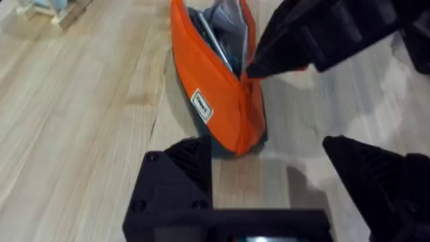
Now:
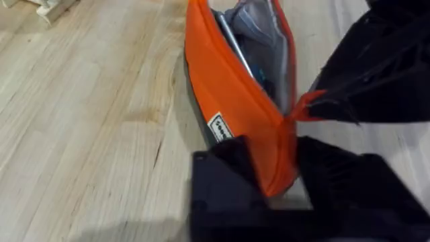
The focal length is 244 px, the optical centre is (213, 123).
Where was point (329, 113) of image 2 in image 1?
[256, 73]
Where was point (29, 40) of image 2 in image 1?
[47, 45]
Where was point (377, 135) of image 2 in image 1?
[341, 105]
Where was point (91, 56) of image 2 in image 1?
[97, 55]
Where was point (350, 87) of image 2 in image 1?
[264, 52]
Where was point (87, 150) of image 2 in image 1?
[96, 128]
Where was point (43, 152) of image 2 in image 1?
[62, 131]
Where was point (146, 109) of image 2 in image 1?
[143, 94]
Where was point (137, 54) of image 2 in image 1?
[134, 51]
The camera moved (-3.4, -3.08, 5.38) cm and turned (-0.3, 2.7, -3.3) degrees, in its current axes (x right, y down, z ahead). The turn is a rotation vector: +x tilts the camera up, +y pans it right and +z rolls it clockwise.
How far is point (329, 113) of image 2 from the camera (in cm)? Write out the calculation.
In image 1: (256, 73)
Lens distortion: small
With the camera's turn undone = (256, 73) rotated by (0.3, -2.7, 3.3) degrees = (247, 74)
Parallax in x = 247 − 329 = -82 px
Pixels from centre = 247 − 213 = 34 px
Depth = (focal length × move right − pixels from centre × move ahead) / parallax = (244 × (-3.4) − 34 × 5.38) / (-82) = (-829.6 − 182.92) / (-82) = -1012.52 / (-82) = 12.3 cm
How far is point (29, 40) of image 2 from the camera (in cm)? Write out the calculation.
In image 1: (47, 45)
Lens distortion: small
With the camera's turn undone = (47, 45) rotated by (0.3, -2.7, 3.3) degrees = (34, 31)
Parallax in y = 31 − 40 = -9 px, too small to triangulate
Depth ≈ 30.9 cm
